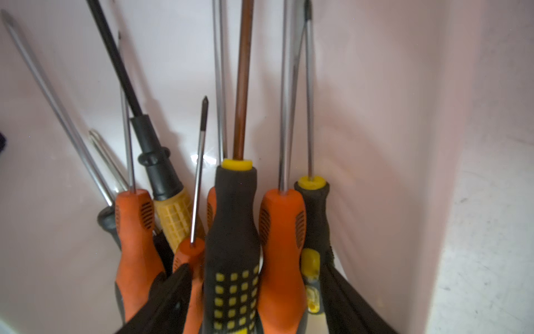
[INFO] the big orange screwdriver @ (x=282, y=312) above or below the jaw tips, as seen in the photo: below
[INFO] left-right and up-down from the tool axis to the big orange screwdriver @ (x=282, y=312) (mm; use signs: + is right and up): +10, -6
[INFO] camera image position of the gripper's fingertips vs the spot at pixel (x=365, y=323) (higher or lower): higher
